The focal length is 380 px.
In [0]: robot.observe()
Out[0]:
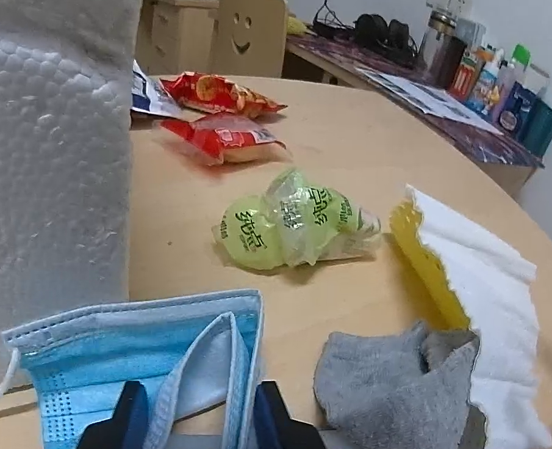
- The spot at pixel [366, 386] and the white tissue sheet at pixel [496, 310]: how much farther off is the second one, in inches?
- ~1.0 inches
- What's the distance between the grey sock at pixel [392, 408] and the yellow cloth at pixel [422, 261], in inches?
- ~4.5 inches
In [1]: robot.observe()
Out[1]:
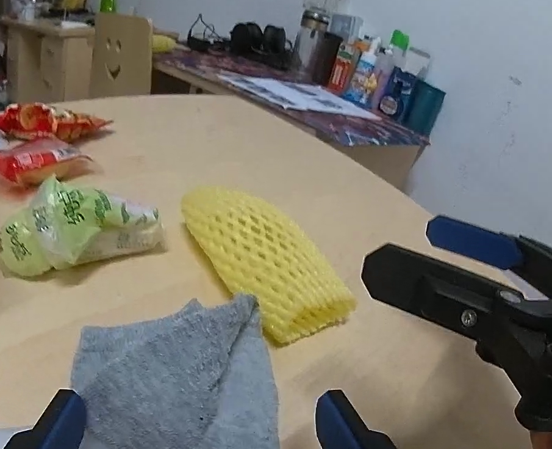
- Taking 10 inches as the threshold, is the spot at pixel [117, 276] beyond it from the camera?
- no
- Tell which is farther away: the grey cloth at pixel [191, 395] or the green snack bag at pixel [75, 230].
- the green snack bag
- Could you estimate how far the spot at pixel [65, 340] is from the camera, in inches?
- ~5.5 inches
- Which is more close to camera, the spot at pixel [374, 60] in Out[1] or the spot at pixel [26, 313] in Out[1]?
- the spot at pixel [26, 313] in Out[1]
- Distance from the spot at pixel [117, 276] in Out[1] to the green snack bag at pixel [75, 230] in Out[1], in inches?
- ~1.4 inches
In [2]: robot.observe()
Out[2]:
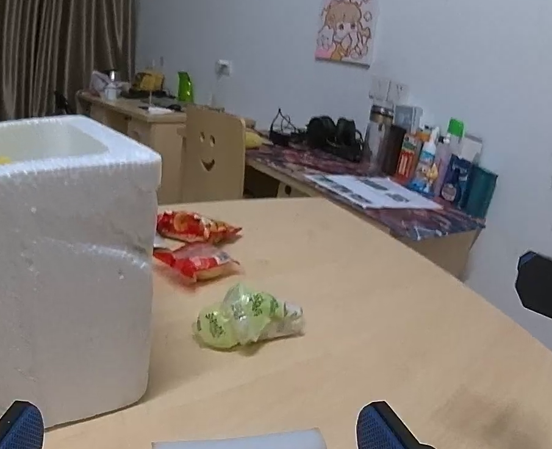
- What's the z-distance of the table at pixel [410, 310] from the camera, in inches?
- ~16.0 inches
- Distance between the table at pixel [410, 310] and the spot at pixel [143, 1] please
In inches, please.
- ~138.2 inches
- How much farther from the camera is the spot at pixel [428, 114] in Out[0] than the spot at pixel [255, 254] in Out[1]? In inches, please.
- 15.6 inches
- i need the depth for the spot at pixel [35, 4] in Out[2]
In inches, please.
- ~93.8 inches
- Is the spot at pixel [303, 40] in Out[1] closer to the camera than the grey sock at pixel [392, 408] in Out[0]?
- no
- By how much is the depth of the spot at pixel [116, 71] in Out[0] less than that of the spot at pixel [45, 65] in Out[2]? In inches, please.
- 102.3 inches
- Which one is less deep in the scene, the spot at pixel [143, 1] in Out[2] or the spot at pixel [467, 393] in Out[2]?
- the spot at pixel [467, 393] in Out[2]
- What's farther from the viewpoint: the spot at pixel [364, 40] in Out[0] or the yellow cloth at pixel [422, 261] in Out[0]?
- the spot at pixel [364, 40] in Out[0]
